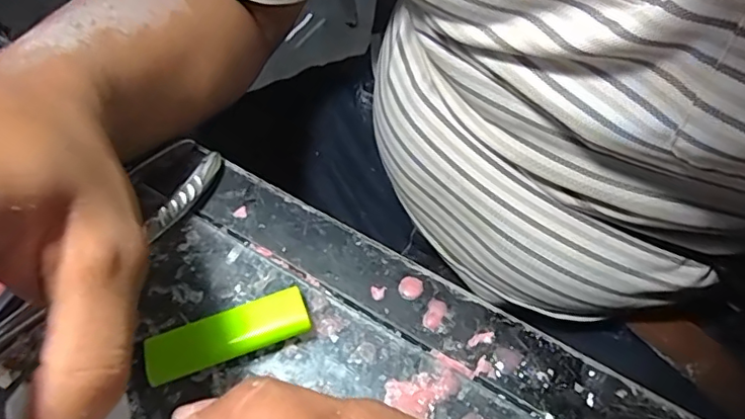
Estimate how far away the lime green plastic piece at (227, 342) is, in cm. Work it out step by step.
Endpoints: (144, 366), (307, 307)
Real size ≈ 7.4 cm
Apparent size = √((307 − 144)² + (366 − 307)²) = 173 px
Focal length ≈ 570 px
Depth = focal length × real size / apparent size = 570 × 7.4 / 173 = 24.4 cm
